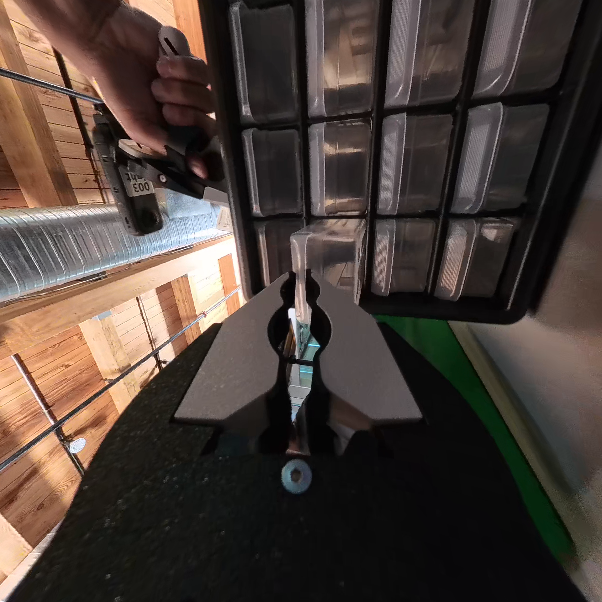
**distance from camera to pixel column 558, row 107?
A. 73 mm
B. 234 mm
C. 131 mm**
C

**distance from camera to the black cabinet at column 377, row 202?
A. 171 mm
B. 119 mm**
A

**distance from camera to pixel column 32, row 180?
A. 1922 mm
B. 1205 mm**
A

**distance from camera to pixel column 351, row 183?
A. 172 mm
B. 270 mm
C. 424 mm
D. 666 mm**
A

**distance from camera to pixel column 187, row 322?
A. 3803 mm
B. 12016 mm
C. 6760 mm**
A

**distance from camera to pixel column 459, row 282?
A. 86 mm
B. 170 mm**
B

